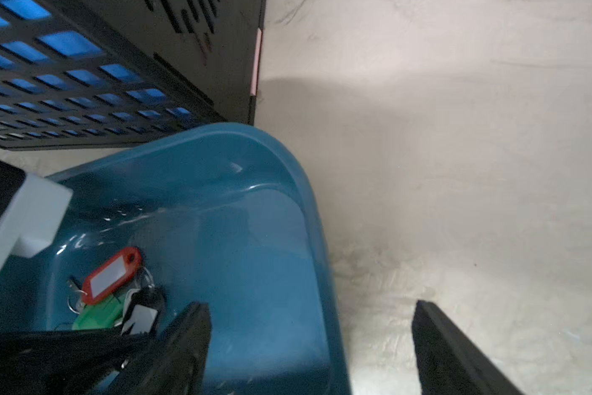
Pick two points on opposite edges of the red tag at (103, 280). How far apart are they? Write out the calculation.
Real span ~ 5.0 cm
Opposite edges: (82, 297), (140, 253)
Span in pixels = sqrt((140 - 82)**2 + (297 - 253)**2) = 73 px
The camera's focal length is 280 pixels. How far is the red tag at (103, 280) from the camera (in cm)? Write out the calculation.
Distance = focal length * real span / span in pixels = 280 * 5.0 / 73 = 19.2 cm
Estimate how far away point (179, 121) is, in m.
0.186
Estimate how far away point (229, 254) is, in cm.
19.2
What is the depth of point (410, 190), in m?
0.175
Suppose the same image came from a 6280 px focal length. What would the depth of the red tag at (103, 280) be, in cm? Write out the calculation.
Distance = focal length * real span / span in pixels = 6280 * 5.0 / 73 = 430.1 cm
